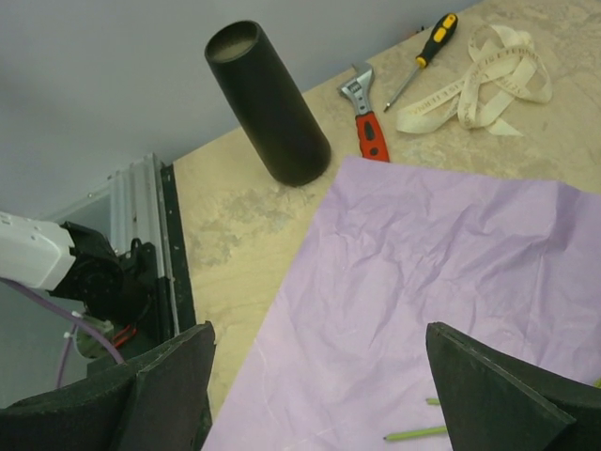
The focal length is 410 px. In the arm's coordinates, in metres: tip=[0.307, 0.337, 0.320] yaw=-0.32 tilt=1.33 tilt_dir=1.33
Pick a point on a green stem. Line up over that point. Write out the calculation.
Green stem: at (423, 432)
Spot straight below the gripper: (417, 432)
Error right in the picture ≈ 0.005 m
Error up in the picture ≈ 0.000 m
Picture right, in the arm's axes = (cos(yaw), sin(yaw)) = (cos(-0.32), sin(-0.32)) = (0.949, -0.315)
Picture up, in the arm's axes = (-sin(yaw), cos(yaw)) = (0.315, 0.949)
Move = error right × picture right + error up × picture up = 0.005 × (0.949, -0.315) + 0.000 × (0.315, 0.949) = (0.005, -0.002) m
Goal = tip + move = (0.307, 0.337) + (0.005, -0.002) = (0.312, 0.335) m
Distance to move = √(0.005² + (-0.002)²) = 0.005 m
Lined up before moving (within 0.02 m)? 0.005 < 0.02, so yes
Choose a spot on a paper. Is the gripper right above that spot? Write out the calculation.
Paper: at (528, 262)
Spot straight below the gripper: (417, 432)
Error right in the picture ≈ 0.139 m
Error up in the picture ≈ 0.153 m
Picture right, in the arm's axes = (cos(yaw), sin(yaw)) = (cos(-0.32), sin(-0.32)) = (0.949, -0.315)
Picture up, in the arm's axes = (-sin(yaw), cos(yaw)) = (0.315, 0.949)
Move = error right × picture right + error up × picture up = 0.139 × (0.949, -0.315) + 0.153 × (0.315, 0.949) = (0.180, 0.101) m
Goal = tip + move = (0.307, 0.337) + (0.180, 0.101) = (0.487, 0.438) m
Distance to move = √(0.180² + 0.101²) = 0.206 m
Lined up (within 0.02 m)? 0.206 ≥ 0.02, so no
